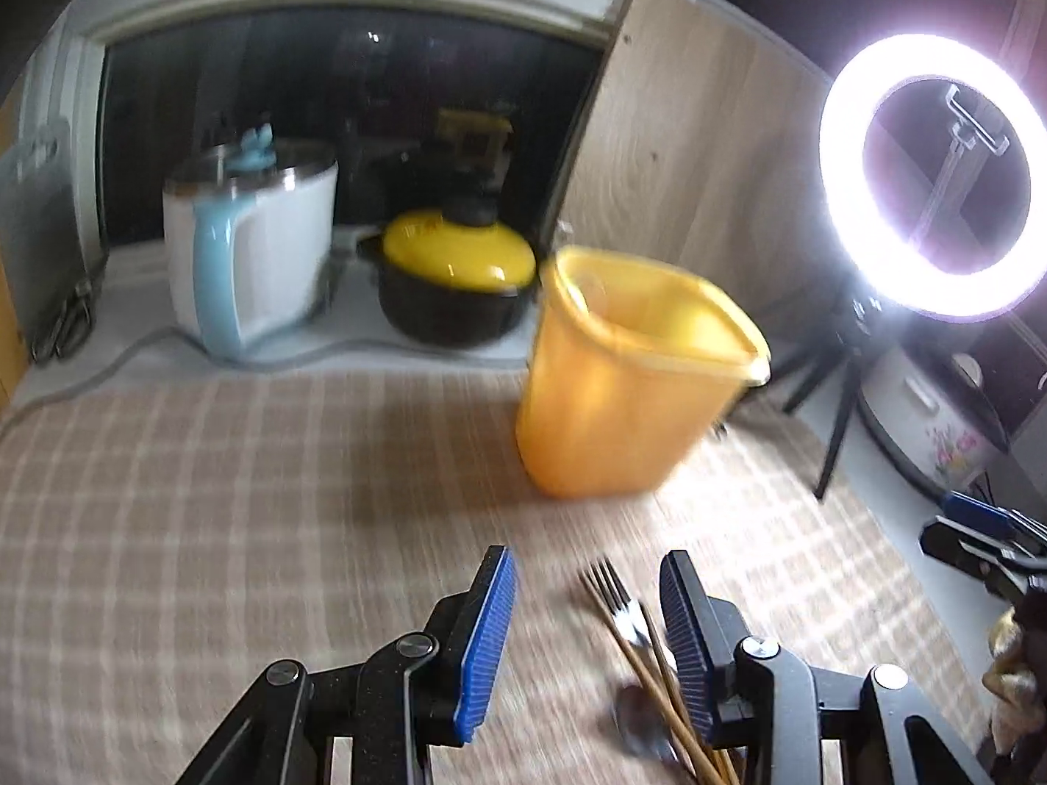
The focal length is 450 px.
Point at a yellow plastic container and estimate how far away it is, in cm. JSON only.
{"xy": [642, 351], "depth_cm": 22.2}
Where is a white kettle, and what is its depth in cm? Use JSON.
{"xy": [250, 209], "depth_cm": 22.5}
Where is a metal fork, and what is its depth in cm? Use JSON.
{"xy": [601, 580], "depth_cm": 28.5}
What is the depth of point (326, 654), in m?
0.19
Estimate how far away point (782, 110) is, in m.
0.43
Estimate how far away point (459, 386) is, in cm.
36.8
